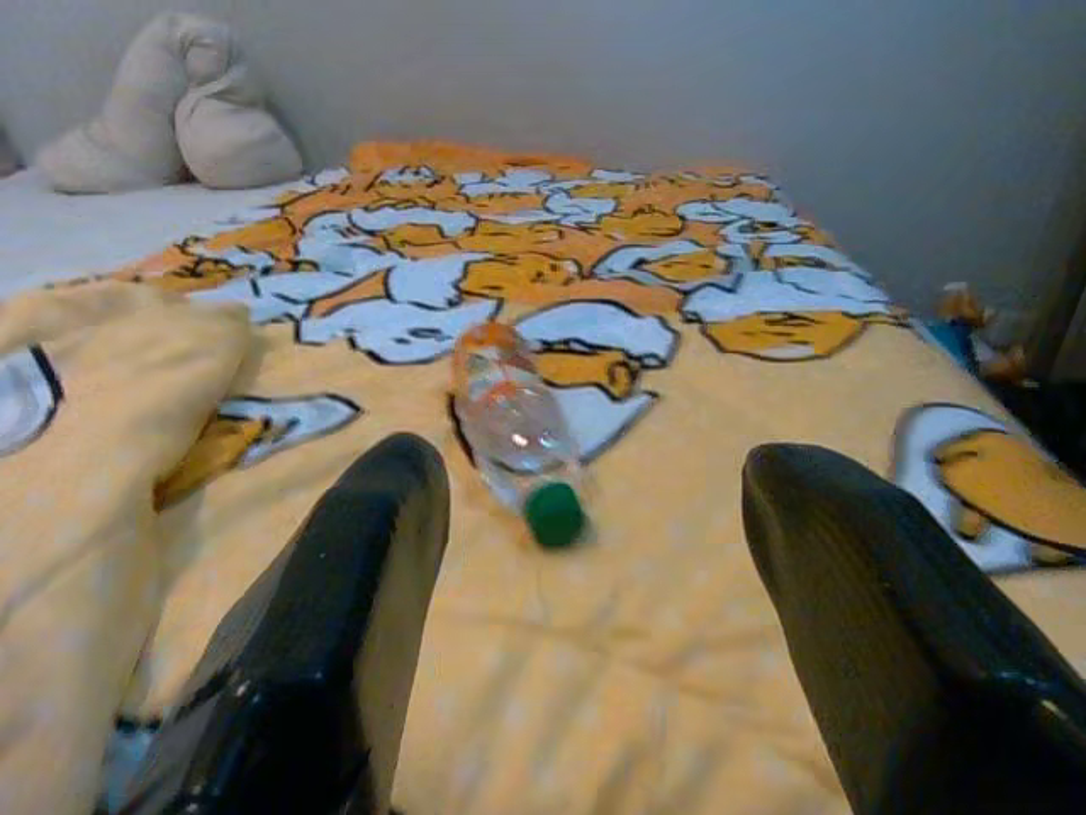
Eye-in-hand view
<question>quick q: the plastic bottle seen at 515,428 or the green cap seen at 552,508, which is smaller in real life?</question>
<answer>the green cap</answer>
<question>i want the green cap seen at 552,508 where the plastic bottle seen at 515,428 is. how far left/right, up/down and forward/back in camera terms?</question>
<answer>left: 0.02 m, up: 0.04 m, forward: 0.06 m</answer>
